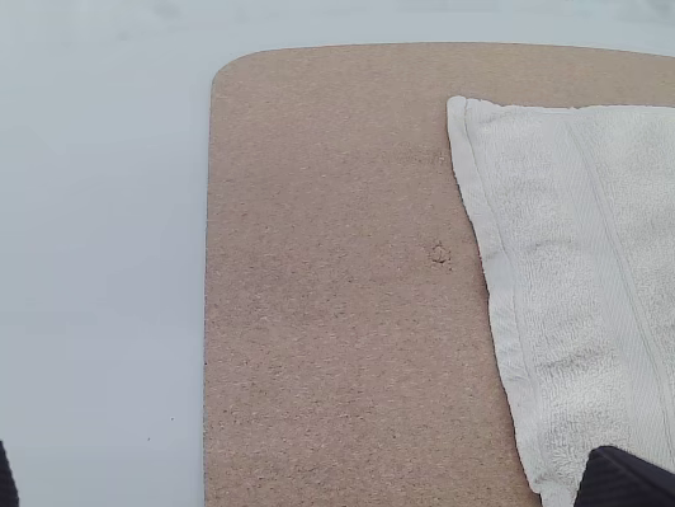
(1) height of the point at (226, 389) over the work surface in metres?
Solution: around 0.000 m
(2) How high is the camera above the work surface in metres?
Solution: around 0.293 m
